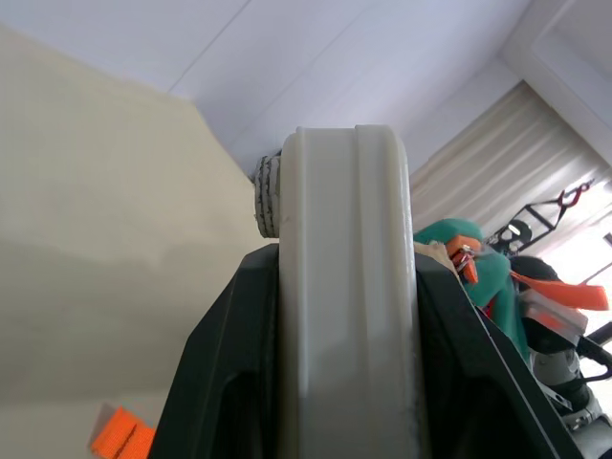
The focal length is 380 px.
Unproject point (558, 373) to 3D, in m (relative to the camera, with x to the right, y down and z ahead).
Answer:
(0.198, 0.112, 0.291)

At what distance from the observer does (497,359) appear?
5.7 cm

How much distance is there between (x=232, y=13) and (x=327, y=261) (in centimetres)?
74.0

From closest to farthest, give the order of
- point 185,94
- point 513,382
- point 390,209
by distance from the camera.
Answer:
point 513,382
point 390,209
point 185,94

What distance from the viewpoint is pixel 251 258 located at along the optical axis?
83 mm

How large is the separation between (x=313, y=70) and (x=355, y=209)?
0.978m

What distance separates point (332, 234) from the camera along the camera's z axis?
0.076m

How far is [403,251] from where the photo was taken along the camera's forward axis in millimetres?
73

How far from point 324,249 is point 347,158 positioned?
2.3cm

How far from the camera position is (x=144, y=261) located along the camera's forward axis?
0.384 metres

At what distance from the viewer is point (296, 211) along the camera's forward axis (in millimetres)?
78

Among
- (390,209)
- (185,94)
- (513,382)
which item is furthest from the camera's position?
(185,94)

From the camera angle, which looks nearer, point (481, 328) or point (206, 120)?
point (481, 328)

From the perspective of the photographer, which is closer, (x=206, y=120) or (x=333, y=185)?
(x=333, y=185)

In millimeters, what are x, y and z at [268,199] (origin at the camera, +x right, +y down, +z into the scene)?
(-9, -8, 90)

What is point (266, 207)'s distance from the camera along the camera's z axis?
0.090 meters

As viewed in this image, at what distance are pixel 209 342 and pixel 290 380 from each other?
1.6 centimetres

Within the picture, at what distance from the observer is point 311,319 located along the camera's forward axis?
0.069 meters

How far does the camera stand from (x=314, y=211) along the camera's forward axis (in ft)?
0.256

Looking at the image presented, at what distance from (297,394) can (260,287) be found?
20 mm

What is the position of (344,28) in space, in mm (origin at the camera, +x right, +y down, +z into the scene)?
(94, -489, 902)
